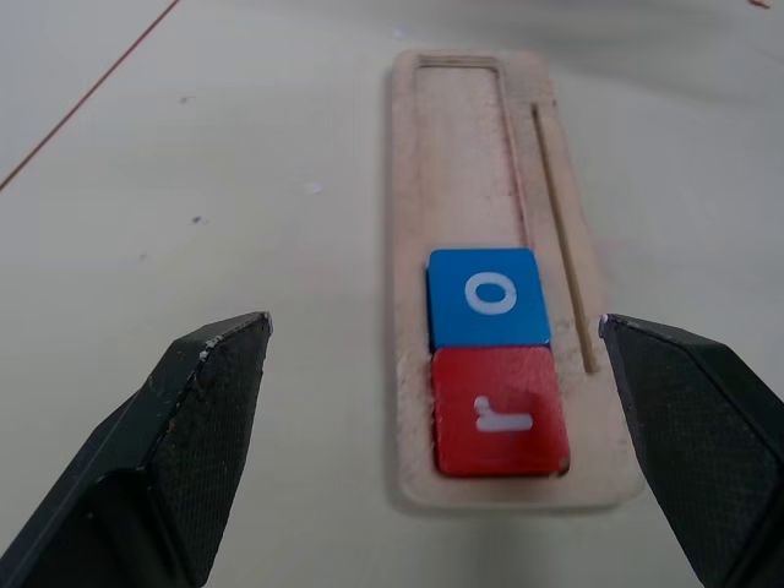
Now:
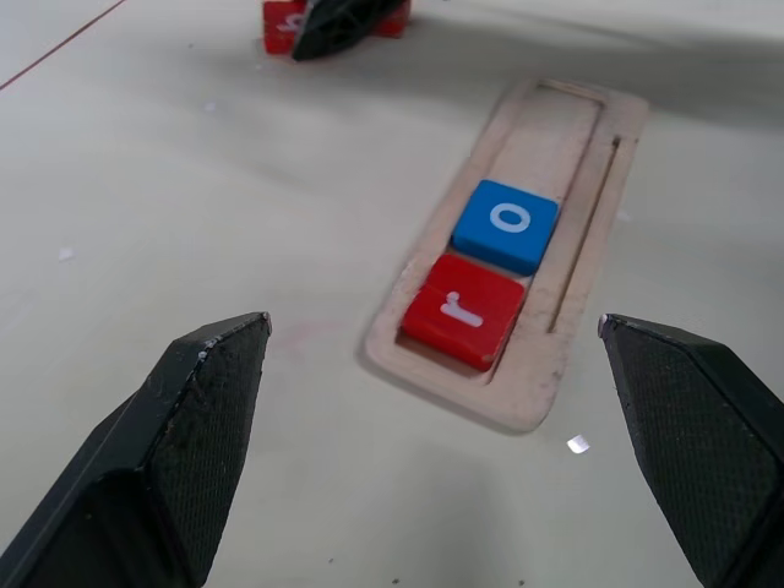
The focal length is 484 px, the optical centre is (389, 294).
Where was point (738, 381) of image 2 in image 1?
on the gripper
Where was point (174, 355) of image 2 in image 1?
on the gripper
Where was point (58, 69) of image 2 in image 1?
out of view
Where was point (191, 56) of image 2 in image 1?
out of view
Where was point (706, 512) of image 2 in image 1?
on the gripper
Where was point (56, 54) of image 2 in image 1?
out of view
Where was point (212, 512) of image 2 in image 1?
on the gripper
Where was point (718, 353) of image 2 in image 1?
on the gripper
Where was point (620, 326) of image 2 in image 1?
on the gripper
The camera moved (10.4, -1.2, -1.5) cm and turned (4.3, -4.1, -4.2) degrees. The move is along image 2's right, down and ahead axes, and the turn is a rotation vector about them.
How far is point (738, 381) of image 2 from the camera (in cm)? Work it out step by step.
In image 1: it moves with the camera, so can't triangulate
Estimated depth ~ 6.8 cm
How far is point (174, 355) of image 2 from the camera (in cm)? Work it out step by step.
In image 1: it moves with the camera, so can't triangulate
Estimated depth ~ 7.3 cm
